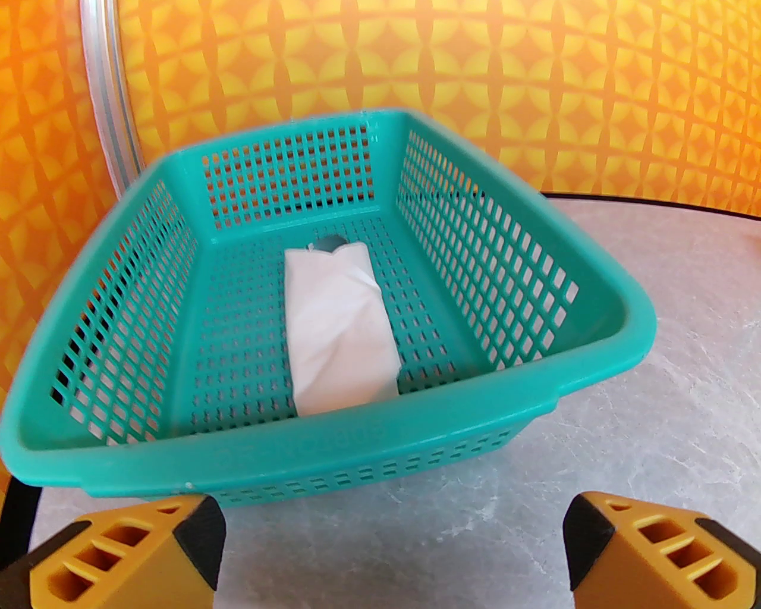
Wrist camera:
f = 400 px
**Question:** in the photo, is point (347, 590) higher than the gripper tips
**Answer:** No.

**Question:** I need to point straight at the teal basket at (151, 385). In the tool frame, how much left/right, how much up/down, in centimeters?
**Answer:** Move the gripper 13.5 centimeters to the left and 5.5 centimeters down.

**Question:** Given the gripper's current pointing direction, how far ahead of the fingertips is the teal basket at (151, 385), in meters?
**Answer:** Around 0.120 meters forward.

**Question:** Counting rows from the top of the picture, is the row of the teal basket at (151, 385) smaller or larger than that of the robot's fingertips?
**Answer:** The row number is smaller for the teal basket at (151, 385).

